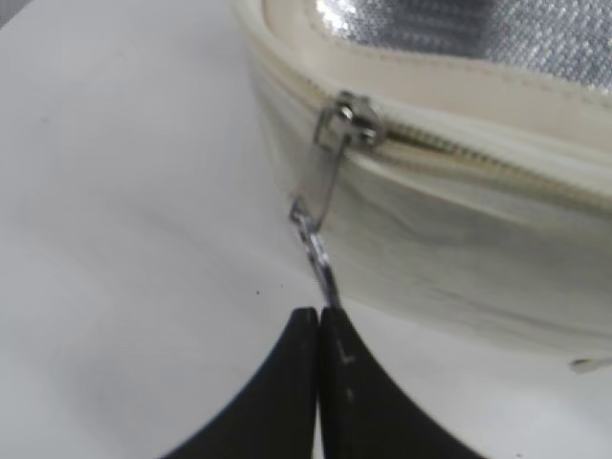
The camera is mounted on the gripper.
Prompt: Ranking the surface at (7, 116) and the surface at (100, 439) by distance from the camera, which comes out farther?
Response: surface at (7, 116)

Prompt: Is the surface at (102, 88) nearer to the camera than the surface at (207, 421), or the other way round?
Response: surface at (207, 421)

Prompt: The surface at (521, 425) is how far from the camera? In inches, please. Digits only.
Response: 7.4

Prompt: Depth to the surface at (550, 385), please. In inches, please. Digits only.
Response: 7.6

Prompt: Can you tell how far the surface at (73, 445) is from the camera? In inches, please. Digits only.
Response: 8.0

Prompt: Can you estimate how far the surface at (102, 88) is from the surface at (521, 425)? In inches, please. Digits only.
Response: 11.2

